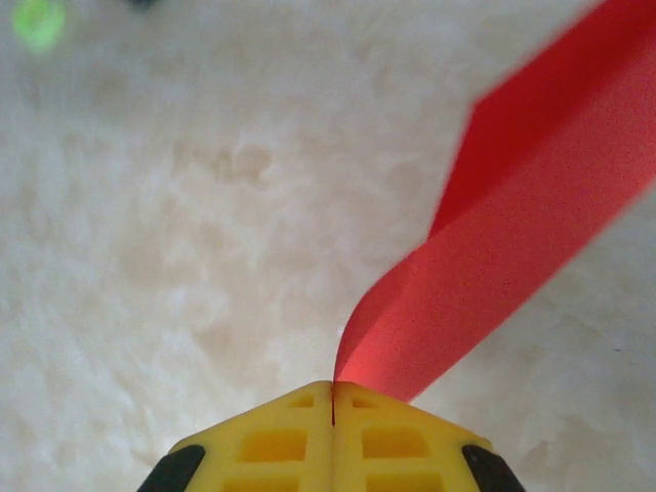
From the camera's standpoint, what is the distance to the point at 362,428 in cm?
7.0

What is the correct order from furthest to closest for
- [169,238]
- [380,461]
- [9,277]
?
[9,277]
[169,238]
[380,461]

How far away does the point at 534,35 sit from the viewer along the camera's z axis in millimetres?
246

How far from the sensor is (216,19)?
30.3 cm

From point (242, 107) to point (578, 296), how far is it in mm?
238

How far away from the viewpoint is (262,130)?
272 mm

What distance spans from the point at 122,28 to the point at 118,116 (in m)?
0.081

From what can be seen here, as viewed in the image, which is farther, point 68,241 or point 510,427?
point 68,241

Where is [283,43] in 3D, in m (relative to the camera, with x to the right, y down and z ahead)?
(-0.032, -0.147, 0.285)

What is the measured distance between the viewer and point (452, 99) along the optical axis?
0.248 metres

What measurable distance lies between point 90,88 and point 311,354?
27.2cm

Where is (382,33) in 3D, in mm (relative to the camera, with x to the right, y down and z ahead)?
(37, -146, 269)

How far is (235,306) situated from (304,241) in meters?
0.059

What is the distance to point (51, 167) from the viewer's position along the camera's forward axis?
0.306 metres

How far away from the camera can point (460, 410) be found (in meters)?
0.208

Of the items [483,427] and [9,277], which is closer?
[483,427]

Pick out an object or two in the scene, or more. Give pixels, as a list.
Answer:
- sheet (513, 236)

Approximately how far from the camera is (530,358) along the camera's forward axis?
20.7cm
